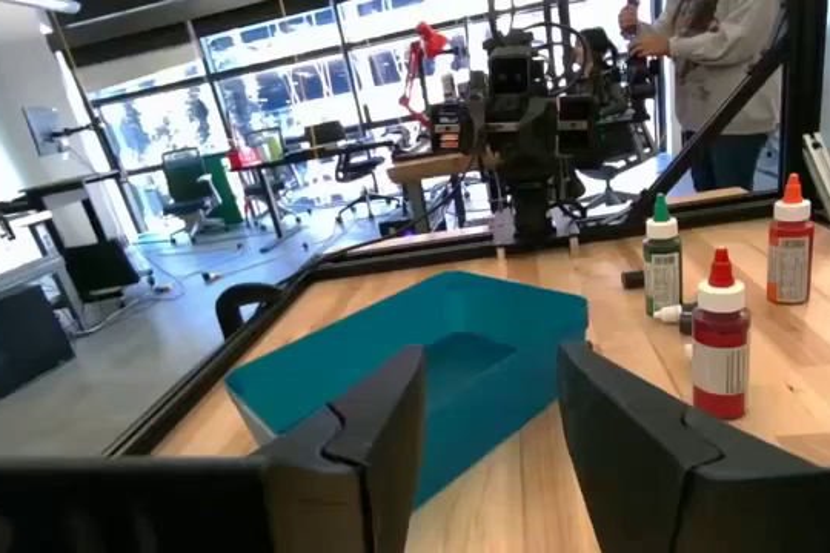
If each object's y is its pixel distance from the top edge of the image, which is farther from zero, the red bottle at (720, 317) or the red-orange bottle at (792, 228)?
the red bottle

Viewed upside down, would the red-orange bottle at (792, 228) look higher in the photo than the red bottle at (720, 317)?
no

